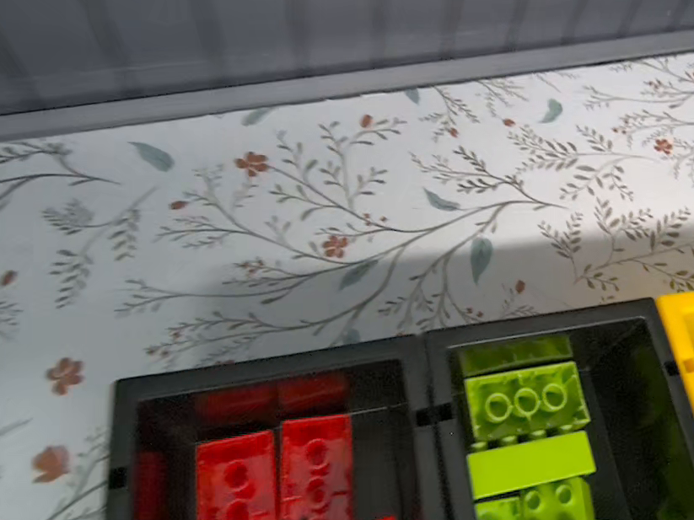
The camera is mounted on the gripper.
Looking at this photo, what's the depth of pixel (5,112)? Round it.
Approx. 17 inches
Next: depth of pixel (589,406) minus depth of pixel (536,343). Round it.
Approx. 2 inches
Seen from the camera, which is farther off, pixel (158,273) or pixel (465,36)?
Pixel (465,36)
What depth does the camera see pixel (271,158) at? Round it.
Approx. 15 inches
Tell me how far into the scene pixel (395,1) sits, measured from the camera. Round it.
Approx. 16 inches
How far would I have to move to get from pixel (536,343) to pixel (395,1) in a straight line? Round it.
Approx. 10 inches
Kindly provide the distance between pixel (589,406) and pixel (271,158). Round it.
Approx. 10 inches
